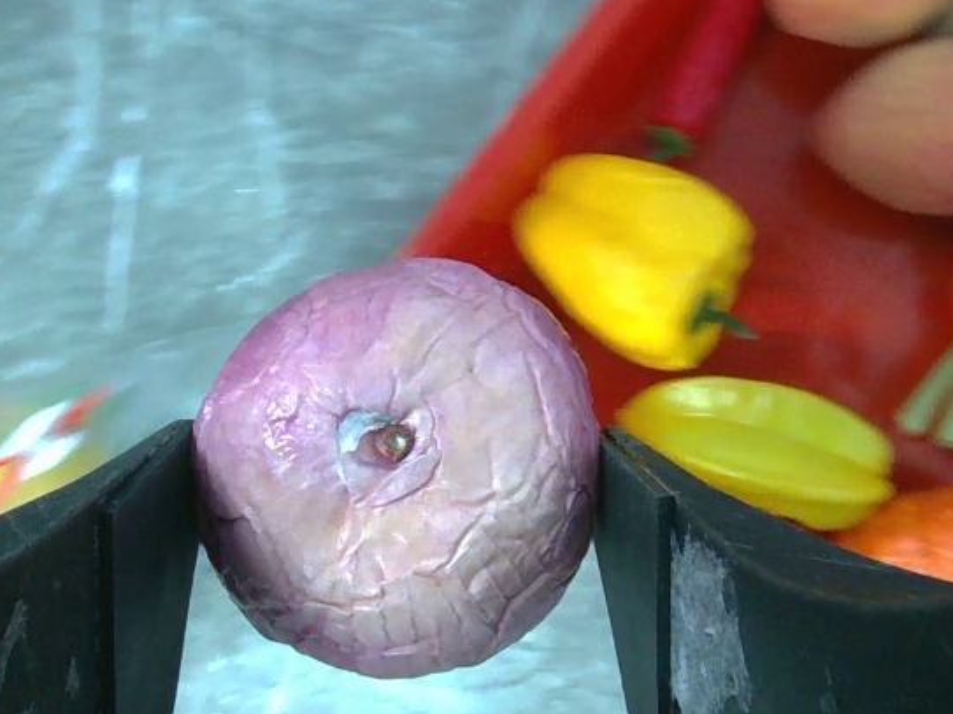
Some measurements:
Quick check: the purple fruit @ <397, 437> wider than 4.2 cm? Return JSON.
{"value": true}
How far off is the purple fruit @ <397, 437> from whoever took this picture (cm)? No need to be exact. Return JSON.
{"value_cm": 12}
